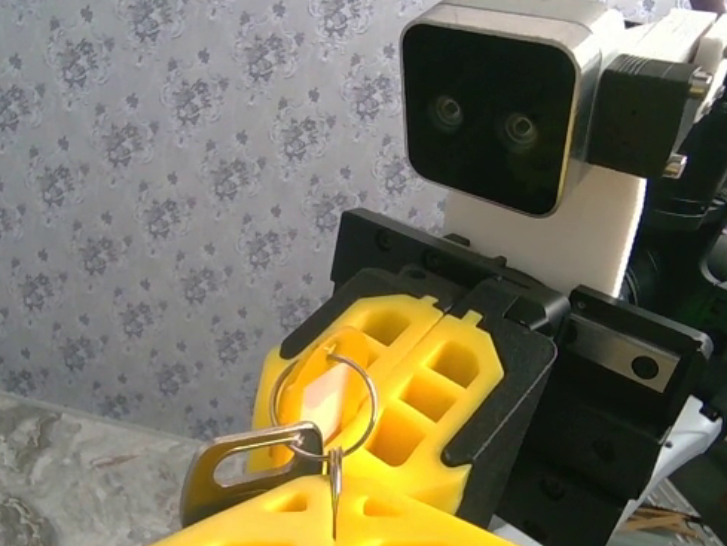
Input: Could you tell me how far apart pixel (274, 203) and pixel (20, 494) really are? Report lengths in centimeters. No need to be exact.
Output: Around 38 cm.
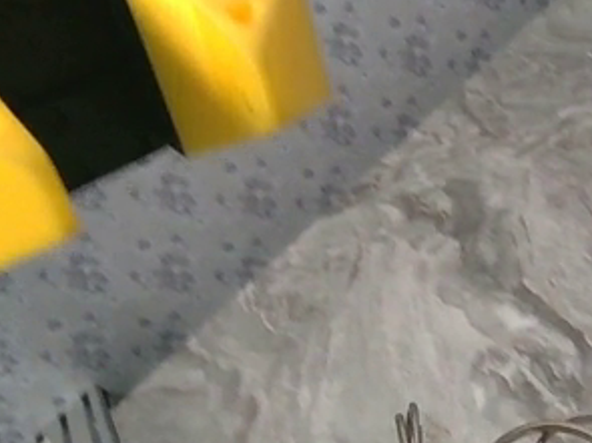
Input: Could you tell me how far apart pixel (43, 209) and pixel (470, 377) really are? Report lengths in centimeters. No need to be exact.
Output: Around 45 cm.
